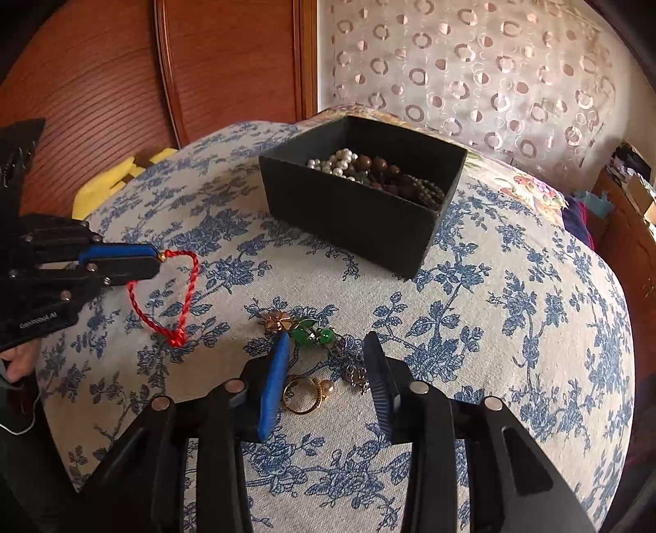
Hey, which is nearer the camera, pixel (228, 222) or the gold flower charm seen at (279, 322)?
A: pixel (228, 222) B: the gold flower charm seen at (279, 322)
B
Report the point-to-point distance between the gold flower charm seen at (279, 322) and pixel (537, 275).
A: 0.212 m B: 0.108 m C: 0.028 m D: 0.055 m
A
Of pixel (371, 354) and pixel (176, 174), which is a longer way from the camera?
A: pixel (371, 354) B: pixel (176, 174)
B
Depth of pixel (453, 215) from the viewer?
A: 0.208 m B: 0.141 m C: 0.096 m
A
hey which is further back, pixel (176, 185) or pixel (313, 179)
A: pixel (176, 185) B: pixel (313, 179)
A
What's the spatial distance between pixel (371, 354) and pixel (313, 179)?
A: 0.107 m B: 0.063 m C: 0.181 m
A
